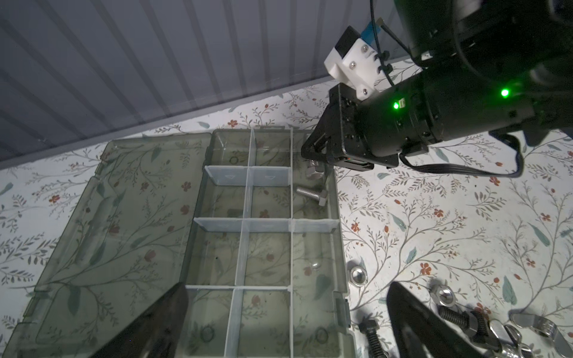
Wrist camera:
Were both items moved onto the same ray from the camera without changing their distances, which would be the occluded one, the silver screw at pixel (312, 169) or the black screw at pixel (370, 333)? the silver screw
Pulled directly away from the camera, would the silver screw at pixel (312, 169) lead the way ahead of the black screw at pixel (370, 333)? yes
